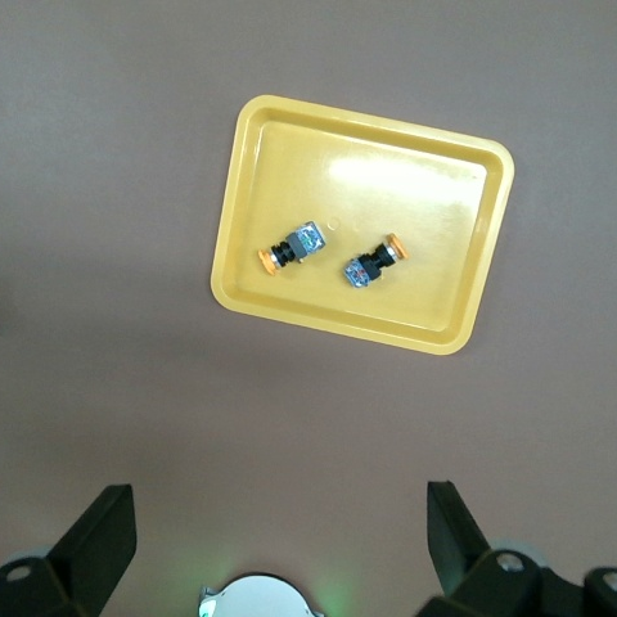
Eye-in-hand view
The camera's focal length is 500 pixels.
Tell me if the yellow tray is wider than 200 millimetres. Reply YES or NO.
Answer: YES
